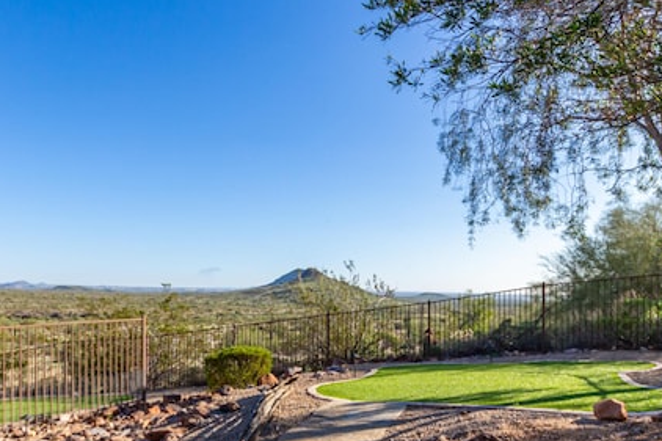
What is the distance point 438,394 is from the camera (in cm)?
691

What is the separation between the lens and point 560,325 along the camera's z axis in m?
12.7

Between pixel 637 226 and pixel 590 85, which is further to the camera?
pixel 637 226

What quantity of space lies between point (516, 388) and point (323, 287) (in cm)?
756

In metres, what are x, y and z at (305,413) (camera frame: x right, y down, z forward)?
(-0.32, 2.34, 6.12)

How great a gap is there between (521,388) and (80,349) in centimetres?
725

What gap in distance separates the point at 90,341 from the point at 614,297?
1176 cm

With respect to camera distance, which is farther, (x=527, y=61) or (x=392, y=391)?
(x=392, y=391)

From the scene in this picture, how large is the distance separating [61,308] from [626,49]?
38.9 metres

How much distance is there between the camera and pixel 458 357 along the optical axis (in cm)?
1214

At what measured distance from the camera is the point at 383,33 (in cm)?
362

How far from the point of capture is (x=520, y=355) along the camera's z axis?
11.8 meters

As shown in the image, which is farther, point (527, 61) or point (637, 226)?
point (637, 226)

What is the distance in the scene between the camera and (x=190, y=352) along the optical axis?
12719 millimetres

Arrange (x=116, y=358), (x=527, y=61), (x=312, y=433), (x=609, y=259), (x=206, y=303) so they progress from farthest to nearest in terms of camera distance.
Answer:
(x=206, y=303)
(x=609, y=259)
(x=116, y=358)
(x=312, y=433)
(x=527, y=61)

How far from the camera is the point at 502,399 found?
6.37 metres

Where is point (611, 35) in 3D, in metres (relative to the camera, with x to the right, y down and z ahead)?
(1.86, -1.23, 3.65)

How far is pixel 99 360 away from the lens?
887 centimetres

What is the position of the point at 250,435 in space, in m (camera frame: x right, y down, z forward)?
(-0.84, 2.23, 5.19)

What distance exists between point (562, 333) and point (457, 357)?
262cm

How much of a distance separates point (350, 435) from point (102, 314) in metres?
11.5

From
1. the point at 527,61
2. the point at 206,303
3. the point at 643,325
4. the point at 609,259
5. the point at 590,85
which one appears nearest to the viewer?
the point at 527,61

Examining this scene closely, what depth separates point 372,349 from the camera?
12909mm
